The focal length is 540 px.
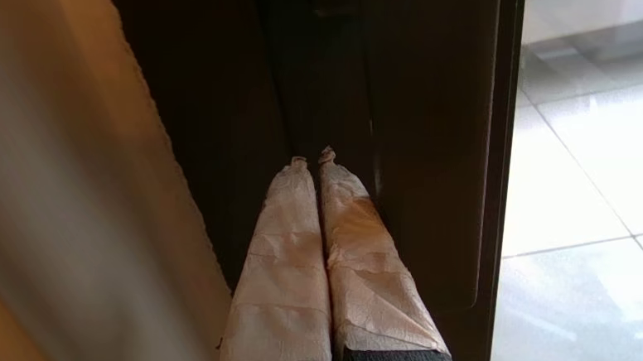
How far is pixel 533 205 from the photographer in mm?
1398

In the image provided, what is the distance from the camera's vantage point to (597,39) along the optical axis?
1861mm

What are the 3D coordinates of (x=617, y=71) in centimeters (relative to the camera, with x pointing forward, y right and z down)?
(174.4, 88.5, -32.5)

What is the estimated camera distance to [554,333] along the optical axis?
1.143 metres

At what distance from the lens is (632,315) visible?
1154mm

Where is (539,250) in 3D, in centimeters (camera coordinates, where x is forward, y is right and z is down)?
(129.9, 49.8, 16.4)

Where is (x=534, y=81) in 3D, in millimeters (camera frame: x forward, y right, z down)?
(1762, 651, -302)

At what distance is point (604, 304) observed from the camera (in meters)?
1.180

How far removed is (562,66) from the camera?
1799 mm

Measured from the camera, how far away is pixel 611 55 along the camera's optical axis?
180.6 cm

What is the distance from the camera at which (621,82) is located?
1709 mm

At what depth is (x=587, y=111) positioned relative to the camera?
163.5cm
